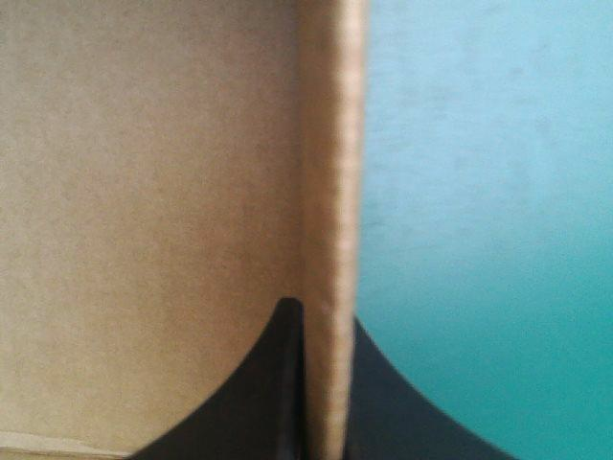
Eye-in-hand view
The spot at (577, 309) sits 22.6 centimeters from the camera.
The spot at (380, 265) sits 21.4 centimeters from the camera.
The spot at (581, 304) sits 22.6 centimeters from the camera.
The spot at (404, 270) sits 21.5 centimeters from the camera.
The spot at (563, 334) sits 22.8 centimeters from the camera.
